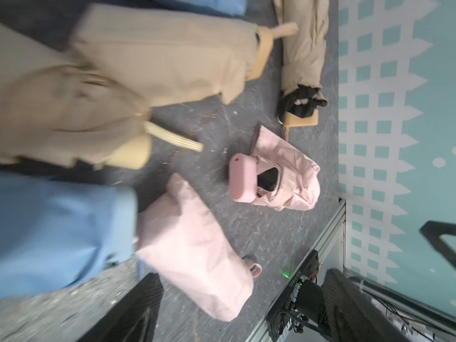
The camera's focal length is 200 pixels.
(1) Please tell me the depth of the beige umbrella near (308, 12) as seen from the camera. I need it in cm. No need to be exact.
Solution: 26 cm
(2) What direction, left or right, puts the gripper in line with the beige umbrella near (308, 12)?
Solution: right
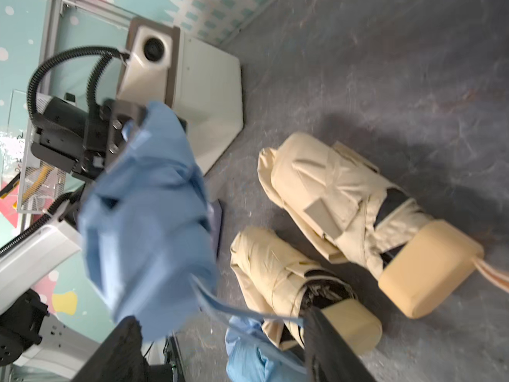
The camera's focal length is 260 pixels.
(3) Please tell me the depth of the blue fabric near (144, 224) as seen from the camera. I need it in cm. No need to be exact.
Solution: 11 cm
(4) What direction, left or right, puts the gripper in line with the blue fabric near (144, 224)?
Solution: left
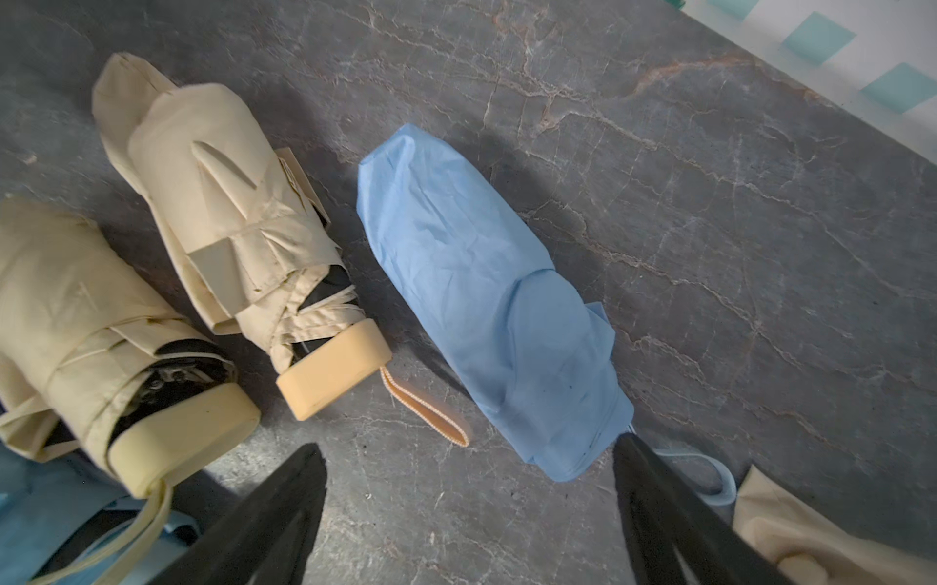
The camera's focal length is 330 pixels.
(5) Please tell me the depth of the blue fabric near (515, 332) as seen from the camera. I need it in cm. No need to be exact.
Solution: 15 cm
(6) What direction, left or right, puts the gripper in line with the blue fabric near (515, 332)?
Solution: right
